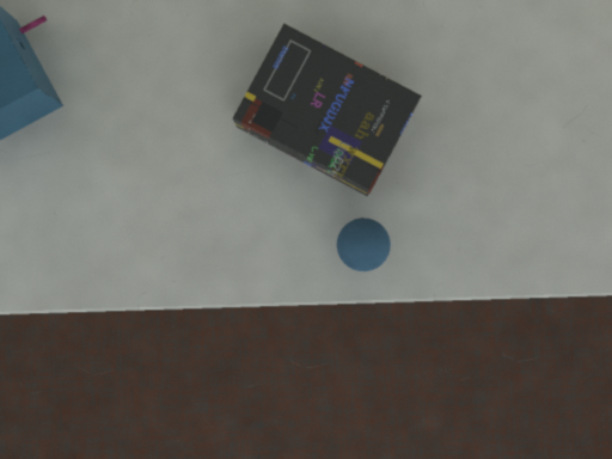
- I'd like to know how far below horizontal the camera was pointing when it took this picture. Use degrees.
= 87
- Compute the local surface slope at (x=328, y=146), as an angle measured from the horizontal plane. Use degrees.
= 0
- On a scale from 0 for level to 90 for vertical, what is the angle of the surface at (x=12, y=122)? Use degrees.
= 90
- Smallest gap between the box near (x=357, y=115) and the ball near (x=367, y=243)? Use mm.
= 18
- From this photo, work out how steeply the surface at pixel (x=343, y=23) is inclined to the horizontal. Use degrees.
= 0
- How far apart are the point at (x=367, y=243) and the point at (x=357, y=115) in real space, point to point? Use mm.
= 92
